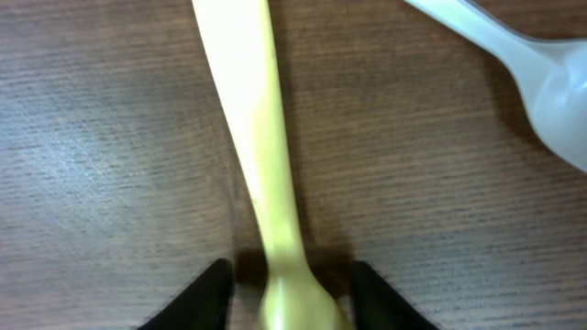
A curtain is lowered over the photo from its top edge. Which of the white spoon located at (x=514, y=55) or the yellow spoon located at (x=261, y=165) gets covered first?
the white spoon
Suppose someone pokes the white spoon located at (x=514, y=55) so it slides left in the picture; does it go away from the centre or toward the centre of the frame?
toward the centre
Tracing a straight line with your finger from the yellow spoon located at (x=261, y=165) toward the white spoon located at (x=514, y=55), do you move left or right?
right
